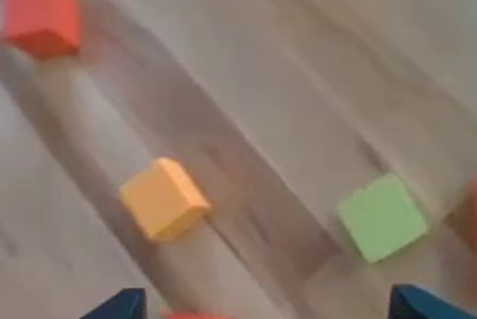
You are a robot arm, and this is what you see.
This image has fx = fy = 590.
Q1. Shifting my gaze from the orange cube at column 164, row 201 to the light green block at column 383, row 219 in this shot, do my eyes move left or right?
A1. Right.

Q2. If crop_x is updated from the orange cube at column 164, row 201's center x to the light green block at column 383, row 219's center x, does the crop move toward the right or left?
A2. Right.

